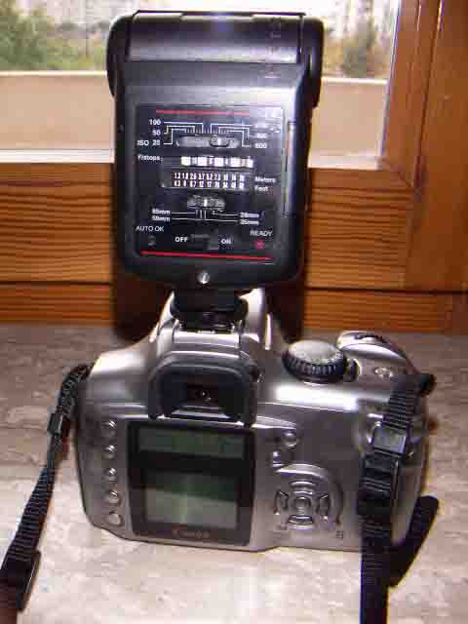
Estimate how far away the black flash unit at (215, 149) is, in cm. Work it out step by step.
Endpoints: (213, 12), (213, 286)
True span: about 11.0 cm
Span in the image = 286 - 12 = 274 px
Focal length: about 650 px
Distance = focal length * true span / span in the image = 650 * 11.0 / 274 = 26.1 cm
